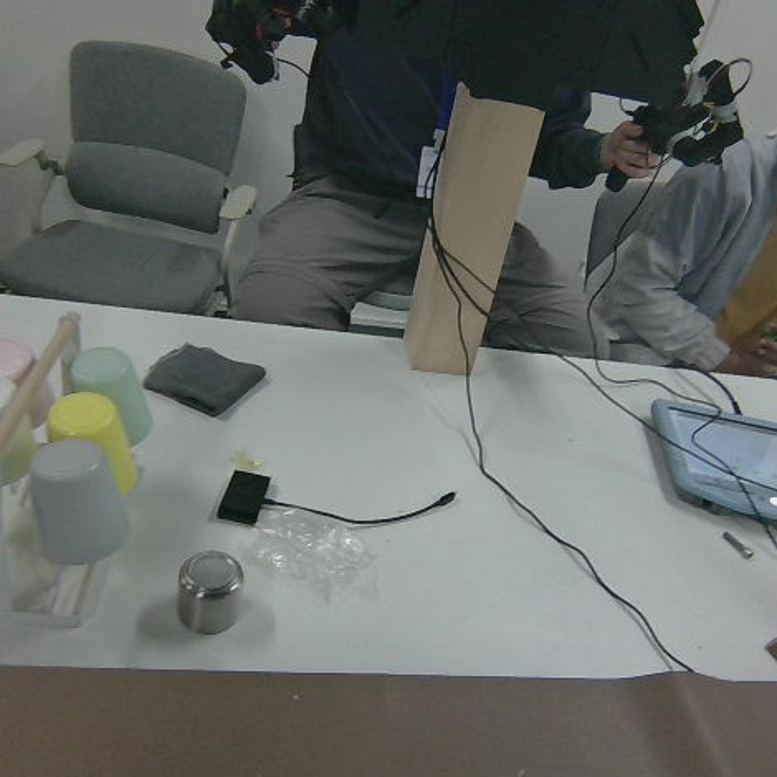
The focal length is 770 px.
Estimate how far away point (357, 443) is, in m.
0.979
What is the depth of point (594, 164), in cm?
126.2
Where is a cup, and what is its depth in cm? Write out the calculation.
Position in the image: (101, 371)
Endpoints: (79, 353), (151, 421)
Span in pixels = √((151 − 79)² + (421 − 353)²) = 99 px
Physical span ≈ 9.7 cm
Depth = focal length × physical span / span in pixels = 770 × 9.7 / 99 = 75.4 cm
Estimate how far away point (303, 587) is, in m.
0.764
